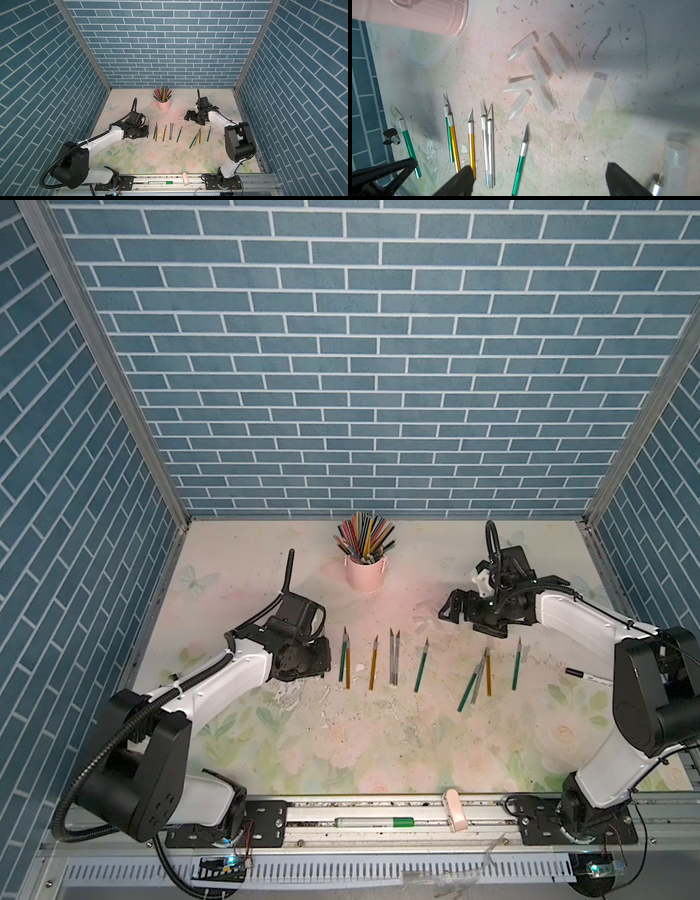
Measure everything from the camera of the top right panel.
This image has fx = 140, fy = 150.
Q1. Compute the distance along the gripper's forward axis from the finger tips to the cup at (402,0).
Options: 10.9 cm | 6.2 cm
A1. 10.9 cm

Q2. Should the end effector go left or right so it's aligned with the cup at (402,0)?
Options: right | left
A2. left

